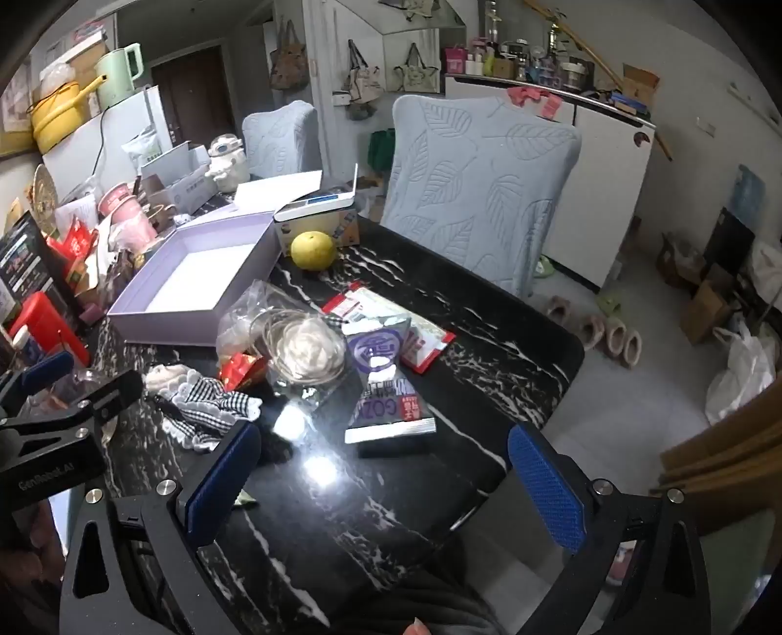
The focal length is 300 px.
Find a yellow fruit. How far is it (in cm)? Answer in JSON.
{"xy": [313, 250], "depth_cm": 35.3}
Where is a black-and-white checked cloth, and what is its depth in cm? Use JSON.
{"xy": [210, 396], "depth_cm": 22.1}
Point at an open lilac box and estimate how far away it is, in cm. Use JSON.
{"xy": [162, 320], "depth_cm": 28.6}
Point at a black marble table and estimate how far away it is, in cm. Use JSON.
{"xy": [391, 494], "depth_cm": 20.4}
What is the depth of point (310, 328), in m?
0.278
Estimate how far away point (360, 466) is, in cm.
22.0
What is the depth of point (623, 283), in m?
1.414
